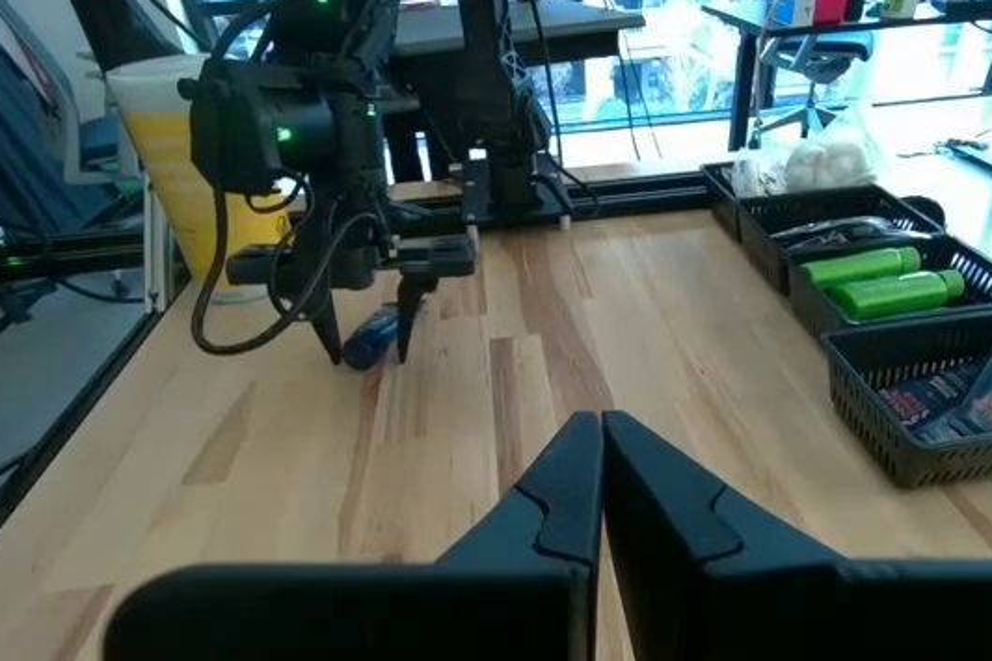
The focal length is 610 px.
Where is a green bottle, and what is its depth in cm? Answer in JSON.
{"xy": [875, 298], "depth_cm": 45.6}
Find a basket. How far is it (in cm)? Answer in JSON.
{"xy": [896, 352], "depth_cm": 42.3}
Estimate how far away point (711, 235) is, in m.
0.663
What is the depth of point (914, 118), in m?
3.481
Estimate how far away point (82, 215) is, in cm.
233.5
